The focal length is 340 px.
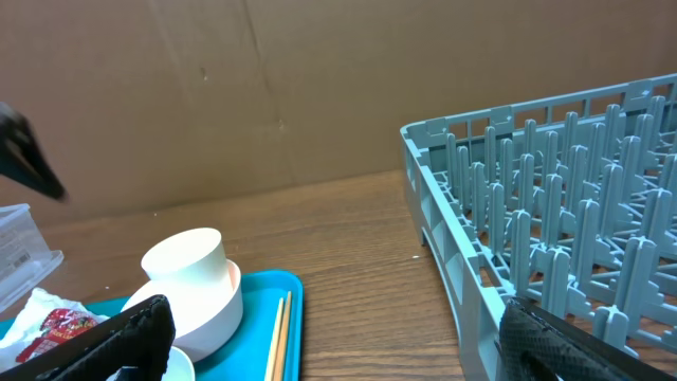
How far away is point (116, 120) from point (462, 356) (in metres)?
0.666

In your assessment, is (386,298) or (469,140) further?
(469,140)

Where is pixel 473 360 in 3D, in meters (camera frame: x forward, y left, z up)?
(0.226, -0.092, -0.114)

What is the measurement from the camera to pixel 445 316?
12.42 inches

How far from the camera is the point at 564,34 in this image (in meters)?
0.520

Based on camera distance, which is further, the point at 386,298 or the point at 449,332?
the point at 386,298

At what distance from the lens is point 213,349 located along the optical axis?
310 millimetres

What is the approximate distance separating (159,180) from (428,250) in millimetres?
538

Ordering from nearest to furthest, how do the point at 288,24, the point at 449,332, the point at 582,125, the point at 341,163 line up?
1. the point at 449,332
2. the point at 582,125
3. the point at 288,24
4. the point at 341,163

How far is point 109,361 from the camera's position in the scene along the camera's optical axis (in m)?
0.070

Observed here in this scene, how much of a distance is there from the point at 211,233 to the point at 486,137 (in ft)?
1.212

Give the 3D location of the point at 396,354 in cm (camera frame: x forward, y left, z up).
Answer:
(29.0, -5.1, -14.1)

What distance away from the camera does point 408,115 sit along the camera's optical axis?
0.589m

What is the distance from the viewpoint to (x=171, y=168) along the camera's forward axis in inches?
25.94

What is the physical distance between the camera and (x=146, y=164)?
2.163 feet

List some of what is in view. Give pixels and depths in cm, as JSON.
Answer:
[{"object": "chopsticks", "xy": [278, 339], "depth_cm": 30.5}, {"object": "grey dish rack", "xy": [550, 212], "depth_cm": 32.8}]

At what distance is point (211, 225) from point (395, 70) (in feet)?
1.319

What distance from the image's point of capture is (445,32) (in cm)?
52.9
